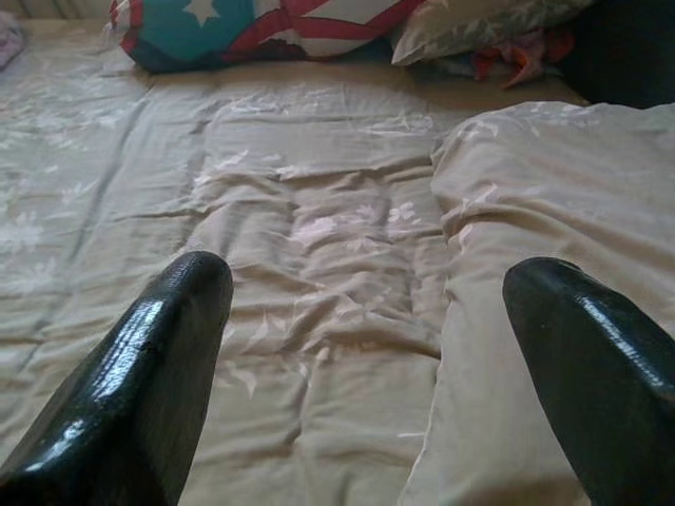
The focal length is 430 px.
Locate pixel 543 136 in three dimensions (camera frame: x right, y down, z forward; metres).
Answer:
(0.279, -0.156, 0.570)

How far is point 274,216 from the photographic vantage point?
62.9cm

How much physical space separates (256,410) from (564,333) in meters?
0.377

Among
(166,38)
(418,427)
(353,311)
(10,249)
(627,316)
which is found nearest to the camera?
(627,316)

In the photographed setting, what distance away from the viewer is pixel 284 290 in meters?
0.520

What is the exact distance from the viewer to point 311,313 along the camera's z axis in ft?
1.611

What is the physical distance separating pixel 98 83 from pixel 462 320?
964 mm

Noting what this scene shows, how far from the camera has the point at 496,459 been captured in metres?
0.275

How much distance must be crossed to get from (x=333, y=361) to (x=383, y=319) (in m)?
0.075

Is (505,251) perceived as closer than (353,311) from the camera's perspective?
Yes

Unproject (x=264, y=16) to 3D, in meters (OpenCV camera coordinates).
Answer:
(-0.164, -0.523, 0.937)

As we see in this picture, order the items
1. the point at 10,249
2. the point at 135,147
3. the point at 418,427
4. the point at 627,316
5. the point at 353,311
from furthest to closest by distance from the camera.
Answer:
1. the point at 135,147
2. the point at 10,249
3. the point at 353,311
4. the point at 418,427
5. the point at 627,316

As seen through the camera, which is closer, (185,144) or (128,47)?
(185,144)

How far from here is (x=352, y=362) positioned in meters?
0.450

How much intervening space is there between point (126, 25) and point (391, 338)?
902 mm

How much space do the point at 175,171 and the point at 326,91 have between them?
0.381 m

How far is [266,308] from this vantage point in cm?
49.8

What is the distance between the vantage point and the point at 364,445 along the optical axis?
385 mm

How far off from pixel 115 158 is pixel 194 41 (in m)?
0.371

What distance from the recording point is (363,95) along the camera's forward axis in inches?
35.32

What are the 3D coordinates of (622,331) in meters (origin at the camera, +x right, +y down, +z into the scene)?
(0.046, 0.013, 0.067)

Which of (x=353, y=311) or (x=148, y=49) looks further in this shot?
(x=148, y=49)

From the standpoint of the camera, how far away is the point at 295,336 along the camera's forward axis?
470 millimetres
